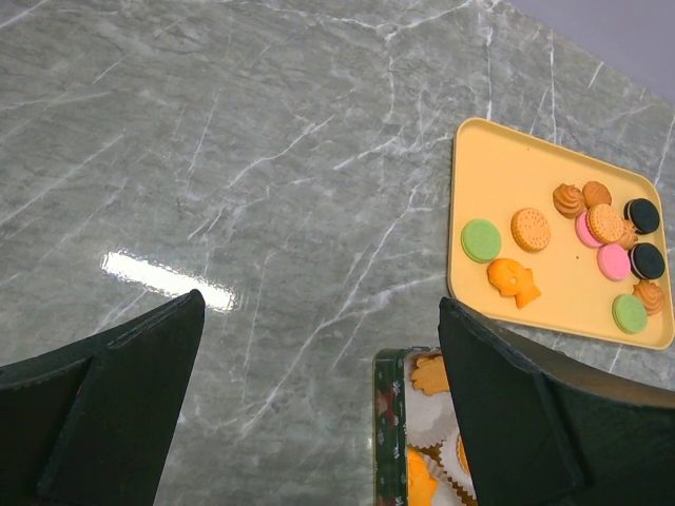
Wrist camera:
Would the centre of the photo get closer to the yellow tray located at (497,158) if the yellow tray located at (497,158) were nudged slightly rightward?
no
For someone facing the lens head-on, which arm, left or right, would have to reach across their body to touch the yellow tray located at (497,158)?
right
